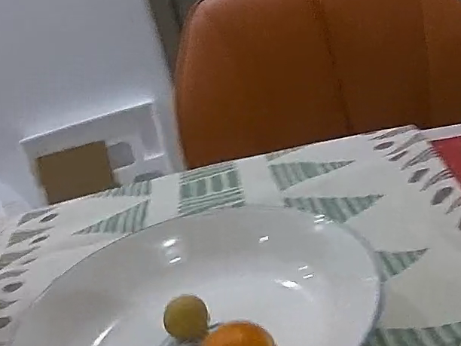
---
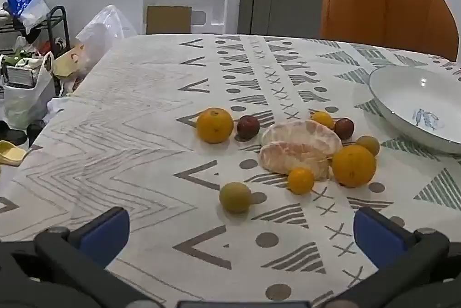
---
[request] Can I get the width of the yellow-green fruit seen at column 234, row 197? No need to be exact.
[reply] around 3 cm
